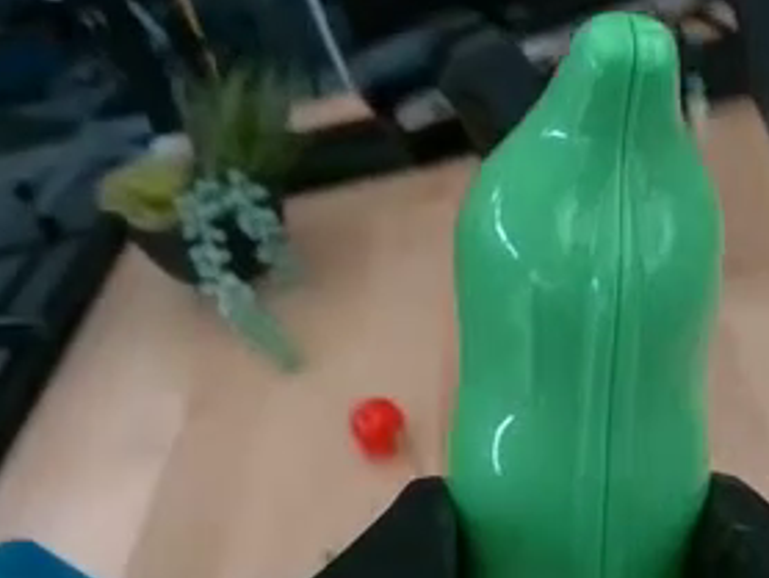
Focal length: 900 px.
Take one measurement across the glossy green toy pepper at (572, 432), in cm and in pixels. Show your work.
Physical size: about 2.7 cm
Endpoints: (456, 428), (704, 437)
Apparent size = sqrt((704 - 456)^2 + (437 - 428)^2) = 248 px
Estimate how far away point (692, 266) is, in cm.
9.0
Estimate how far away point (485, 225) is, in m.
0.093
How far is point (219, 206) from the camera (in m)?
0.509
